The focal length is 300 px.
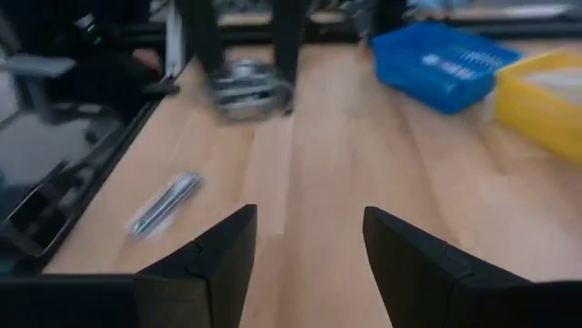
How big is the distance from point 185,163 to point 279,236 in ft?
0.47

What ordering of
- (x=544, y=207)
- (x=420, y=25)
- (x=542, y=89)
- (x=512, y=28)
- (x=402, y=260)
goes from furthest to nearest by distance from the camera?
(x=512, y=28)
(x=420, y=25)
(x=542, y=89)
(x=544, y=207)
(x=402, y=260)

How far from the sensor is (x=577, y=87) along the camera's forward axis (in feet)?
0.98

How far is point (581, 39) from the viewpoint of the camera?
0.50 m

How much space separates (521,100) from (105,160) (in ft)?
1.51

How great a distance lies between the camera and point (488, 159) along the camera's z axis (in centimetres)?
30.6

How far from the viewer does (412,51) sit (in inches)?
17.81

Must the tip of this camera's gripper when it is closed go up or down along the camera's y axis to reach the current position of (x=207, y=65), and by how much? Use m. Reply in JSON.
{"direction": "up", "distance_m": 0.053}

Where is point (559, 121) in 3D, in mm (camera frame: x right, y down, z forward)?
(262, -43, 283)

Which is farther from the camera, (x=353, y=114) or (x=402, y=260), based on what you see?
(x=353, y=114)

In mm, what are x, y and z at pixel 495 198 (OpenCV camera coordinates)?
(191, 30, 270)

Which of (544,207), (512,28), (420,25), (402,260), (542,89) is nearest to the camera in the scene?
(402,260)

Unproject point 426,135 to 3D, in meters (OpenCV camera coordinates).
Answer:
(0.159, -0.035, 0.341)

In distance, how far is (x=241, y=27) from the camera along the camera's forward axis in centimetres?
57.8

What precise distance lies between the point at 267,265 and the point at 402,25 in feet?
1.58

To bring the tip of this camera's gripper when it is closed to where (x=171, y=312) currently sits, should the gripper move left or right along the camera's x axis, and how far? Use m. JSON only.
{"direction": "left", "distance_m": 0.028}

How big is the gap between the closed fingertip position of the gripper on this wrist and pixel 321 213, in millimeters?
160

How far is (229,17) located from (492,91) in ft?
1.73

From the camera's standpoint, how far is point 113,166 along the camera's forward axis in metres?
0.33

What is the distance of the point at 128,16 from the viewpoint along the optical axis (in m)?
0.59

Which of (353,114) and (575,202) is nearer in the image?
(575,202)

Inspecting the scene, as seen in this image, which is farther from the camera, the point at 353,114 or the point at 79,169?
the point at 353,114

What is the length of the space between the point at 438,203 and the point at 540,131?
148 mm

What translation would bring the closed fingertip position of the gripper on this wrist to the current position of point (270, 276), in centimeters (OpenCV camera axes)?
(-2.4, 6.6, 11.7)

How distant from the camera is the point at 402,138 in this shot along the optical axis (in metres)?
0.34

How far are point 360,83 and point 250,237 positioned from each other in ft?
1.27

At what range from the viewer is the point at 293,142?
0.34 meters
